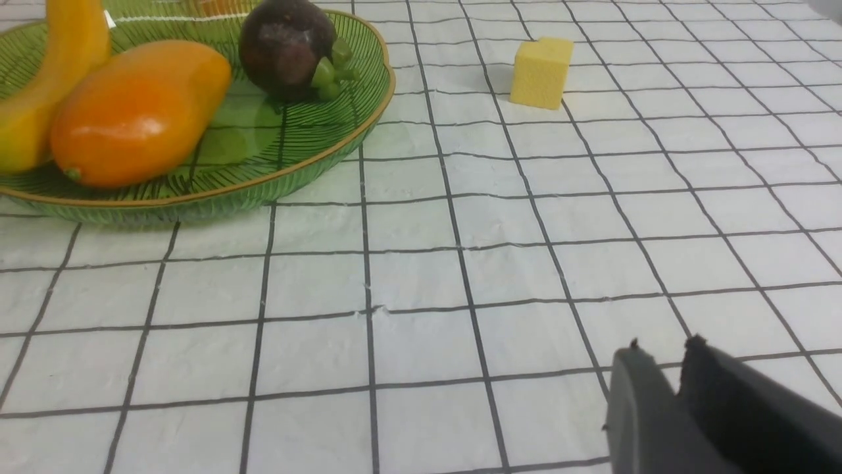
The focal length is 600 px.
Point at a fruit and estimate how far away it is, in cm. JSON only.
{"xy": [135, 114], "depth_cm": 30.0}
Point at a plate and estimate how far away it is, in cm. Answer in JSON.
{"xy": [273, 143], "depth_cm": 36.3}
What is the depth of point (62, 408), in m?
0.230
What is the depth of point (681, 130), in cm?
39.5
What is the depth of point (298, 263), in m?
0.290
